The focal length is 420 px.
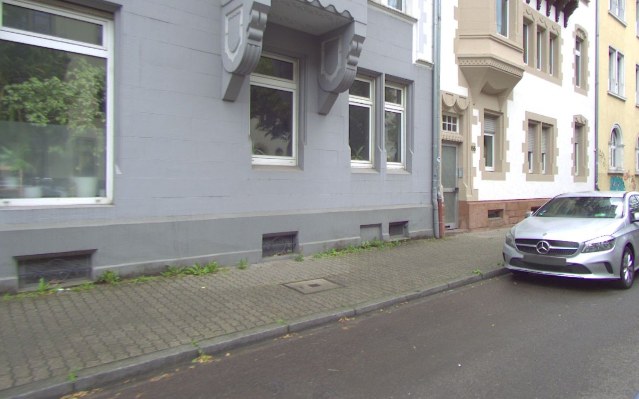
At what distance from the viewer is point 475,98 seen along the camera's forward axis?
37.3 ft

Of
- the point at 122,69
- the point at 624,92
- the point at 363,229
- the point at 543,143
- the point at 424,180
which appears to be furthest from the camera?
the point at 624,92

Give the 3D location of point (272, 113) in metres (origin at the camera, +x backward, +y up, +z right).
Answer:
(-9.07, 1.82, -1.03)

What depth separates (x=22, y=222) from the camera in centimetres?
506

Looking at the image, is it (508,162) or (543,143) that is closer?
(508,162)

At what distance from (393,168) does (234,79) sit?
15.1ft

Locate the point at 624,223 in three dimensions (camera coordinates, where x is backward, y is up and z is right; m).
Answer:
(-6.40, -0.36, 4.71)

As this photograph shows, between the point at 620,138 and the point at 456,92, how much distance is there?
47.6 feet

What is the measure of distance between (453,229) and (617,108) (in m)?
14.1

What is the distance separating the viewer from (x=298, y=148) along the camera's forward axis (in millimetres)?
7874

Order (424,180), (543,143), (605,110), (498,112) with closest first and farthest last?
(424,180) → (498,112) → (543,143) → (605,110)

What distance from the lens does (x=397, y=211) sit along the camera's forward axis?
30.7 feet

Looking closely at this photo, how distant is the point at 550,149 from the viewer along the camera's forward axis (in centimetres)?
1501

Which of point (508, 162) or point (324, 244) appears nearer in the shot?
point (324, 244)

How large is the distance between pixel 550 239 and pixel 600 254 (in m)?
0.67

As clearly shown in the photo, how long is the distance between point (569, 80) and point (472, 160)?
7.58 meters

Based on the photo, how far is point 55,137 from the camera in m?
5.51

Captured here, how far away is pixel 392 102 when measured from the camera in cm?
1096

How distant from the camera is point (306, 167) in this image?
25.5ft

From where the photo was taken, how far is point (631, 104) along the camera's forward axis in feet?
68.2

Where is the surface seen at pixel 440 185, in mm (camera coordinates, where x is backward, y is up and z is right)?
(-10529, 352, 3075)

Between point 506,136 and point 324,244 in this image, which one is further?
point 506,136

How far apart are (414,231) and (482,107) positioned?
450 centimetres
